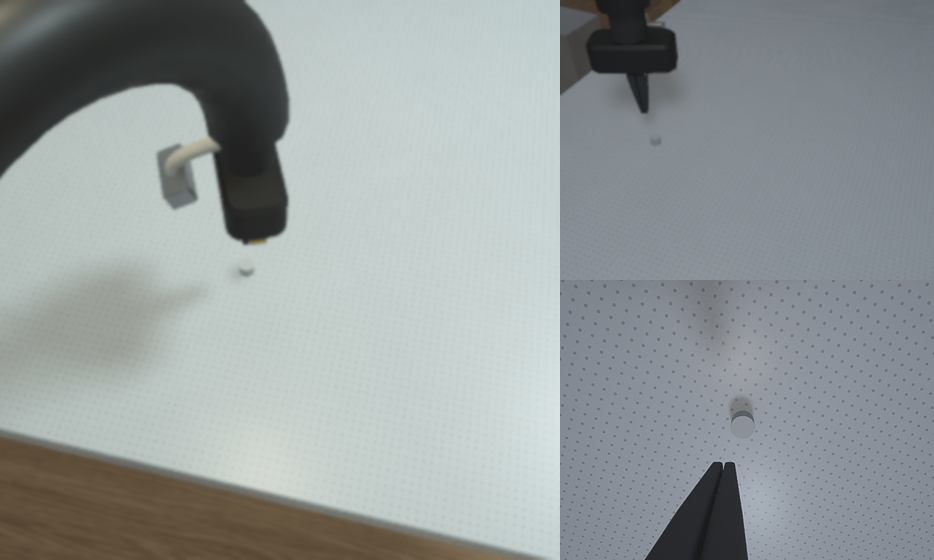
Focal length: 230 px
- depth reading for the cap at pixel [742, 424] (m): 0.167
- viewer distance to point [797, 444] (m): 0.188
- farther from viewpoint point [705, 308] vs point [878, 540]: point [878, 540]
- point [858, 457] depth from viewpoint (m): 0.193
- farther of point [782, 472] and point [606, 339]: point [782, 472]
